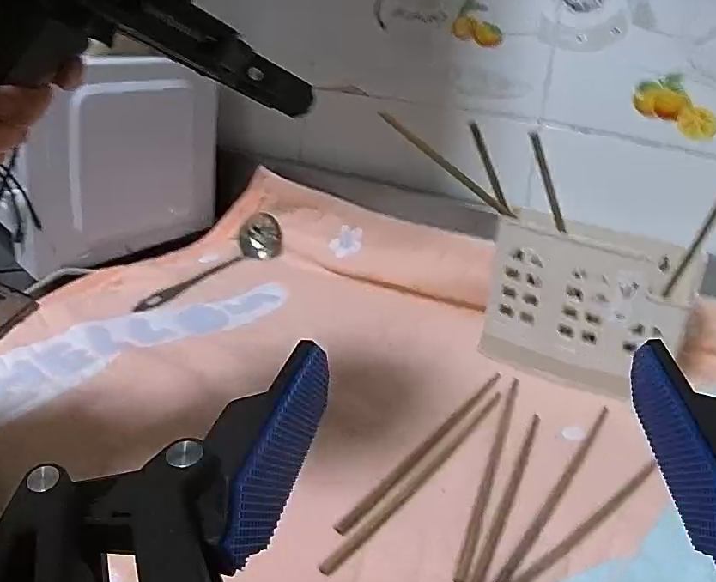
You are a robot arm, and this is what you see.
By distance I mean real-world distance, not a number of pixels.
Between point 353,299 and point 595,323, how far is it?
roughly 10.8 in
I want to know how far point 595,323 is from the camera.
roughly 17.0 in
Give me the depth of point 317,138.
roughly 27.8 in
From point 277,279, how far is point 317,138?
roughly 8.1 in
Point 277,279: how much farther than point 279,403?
roughly 21.6 in
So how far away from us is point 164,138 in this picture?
roughly 24.6 in
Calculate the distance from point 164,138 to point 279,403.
roughly 24.2 in
